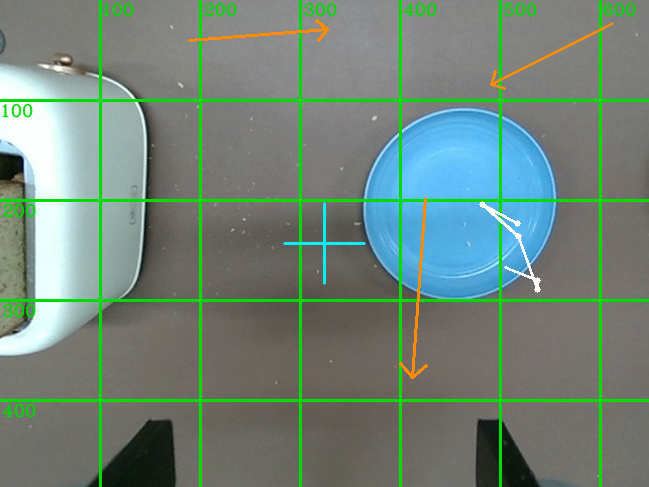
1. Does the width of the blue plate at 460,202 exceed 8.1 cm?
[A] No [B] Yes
B
